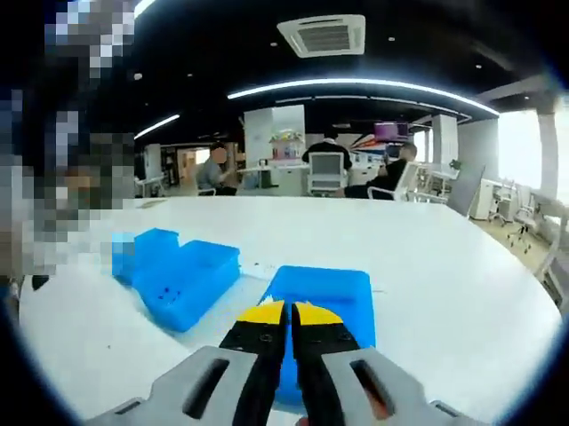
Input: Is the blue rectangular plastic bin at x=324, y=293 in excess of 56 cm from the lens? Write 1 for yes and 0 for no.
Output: 0
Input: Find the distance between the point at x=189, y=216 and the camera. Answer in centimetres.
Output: The depth is 71.7 cm.
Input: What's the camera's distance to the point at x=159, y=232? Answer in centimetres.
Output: About 42.3 cm from the camera.
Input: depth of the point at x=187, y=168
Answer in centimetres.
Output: The camera is 427.1 cm from the point at x=187, y=168.
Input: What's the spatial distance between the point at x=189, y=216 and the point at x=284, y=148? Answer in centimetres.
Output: Roughly 329.2 cm.
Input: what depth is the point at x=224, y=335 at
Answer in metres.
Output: Estimated at 0.198 m.
